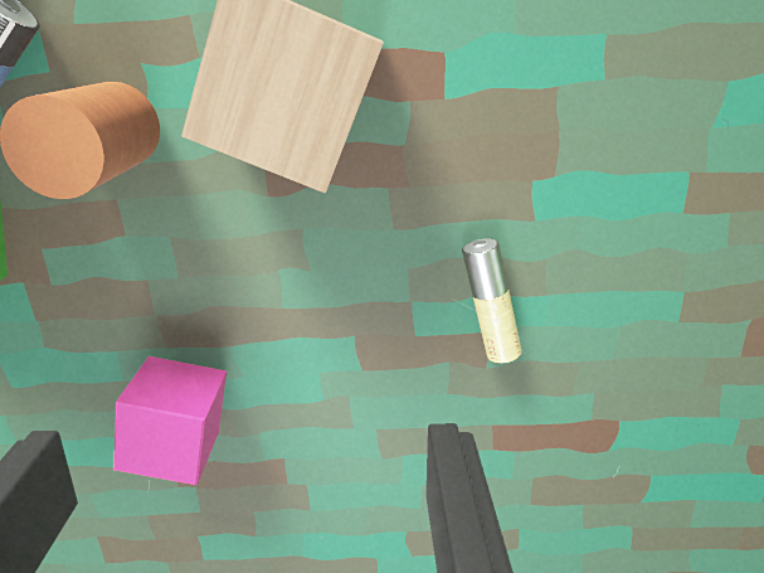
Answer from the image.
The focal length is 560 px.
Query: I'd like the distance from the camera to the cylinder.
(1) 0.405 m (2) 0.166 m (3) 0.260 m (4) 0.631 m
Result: 2
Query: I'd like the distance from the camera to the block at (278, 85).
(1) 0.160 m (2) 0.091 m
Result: 1
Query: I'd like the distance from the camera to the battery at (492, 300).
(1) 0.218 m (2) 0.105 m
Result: 1
